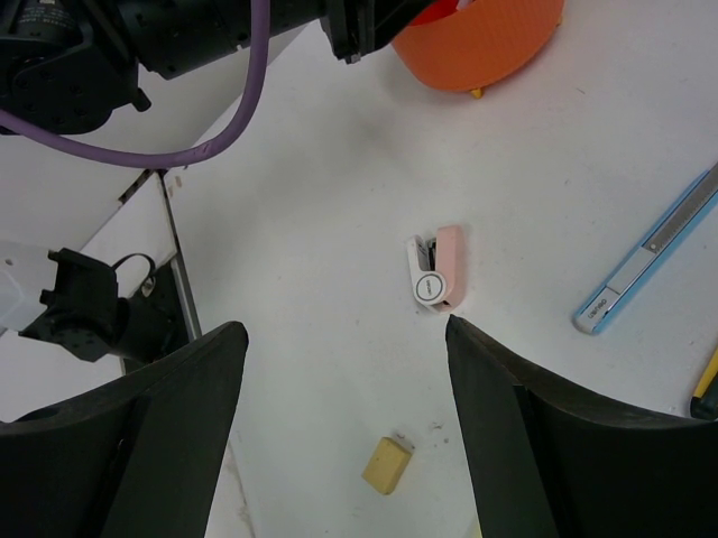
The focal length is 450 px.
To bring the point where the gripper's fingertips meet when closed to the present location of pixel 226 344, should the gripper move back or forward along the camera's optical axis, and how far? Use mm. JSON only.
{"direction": "back", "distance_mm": 21}

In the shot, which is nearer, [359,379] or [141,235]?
[359,379]

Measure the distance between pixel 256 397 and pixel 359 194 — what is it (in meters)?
0.215

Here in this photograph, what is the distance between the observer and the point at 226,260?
51.1 centimetres

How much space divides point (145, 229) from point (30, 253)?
0.254 meters

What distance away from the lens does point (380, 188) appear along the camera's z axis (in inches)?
16.52

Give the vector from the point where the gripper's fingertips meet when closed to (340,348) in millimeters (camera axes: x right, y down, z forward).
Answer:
(-12, 45, 229)

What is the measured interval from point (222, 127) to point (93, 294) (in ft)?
1.042

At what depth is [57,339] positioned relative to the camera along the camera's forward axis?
408 mm

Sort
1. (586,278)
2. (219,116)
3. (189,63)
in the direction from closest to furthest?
(189,63), (586,278), (219,116)

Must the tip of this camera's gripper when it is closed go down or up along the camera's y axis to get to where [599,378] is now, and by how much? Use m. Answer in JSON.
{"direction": "down", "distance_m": 0.045}

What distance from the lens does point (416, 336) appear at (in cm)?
34.3

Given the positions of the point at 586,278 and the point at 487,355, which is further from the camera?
the point at 586,278

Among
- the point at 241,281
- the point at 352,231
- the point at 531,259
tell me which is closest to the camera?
the point at 531,259

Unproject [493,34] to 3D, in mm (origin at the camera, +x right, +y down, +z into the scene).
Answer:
(99, -178, 329)

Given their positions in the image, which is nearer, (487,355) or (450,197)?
(487,355)

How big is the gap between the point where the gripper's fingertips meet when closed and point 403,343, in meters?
0.205

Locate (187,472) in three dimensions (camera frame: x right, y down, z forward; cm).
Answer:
(-3.9, 4.5, 10.0)

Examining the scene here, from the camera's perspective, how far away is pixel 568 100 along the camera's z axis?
13.64 inches

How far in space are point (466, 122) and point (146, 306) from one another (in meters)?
0.383

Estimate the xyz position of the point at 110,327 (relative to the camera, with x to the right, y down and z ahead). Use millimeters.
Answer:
(-245, 54, 430)

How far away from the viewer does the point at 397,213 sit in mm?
398

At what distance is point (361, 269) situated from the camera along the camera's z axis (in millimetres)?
397

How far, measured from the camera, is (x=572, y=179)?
0.321m

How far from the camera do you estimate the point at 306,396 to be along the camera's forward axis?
0.379 metres

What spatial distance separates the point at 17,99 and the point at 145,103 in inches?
2.45

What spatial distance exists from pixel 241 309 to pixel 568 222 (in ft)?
1.053
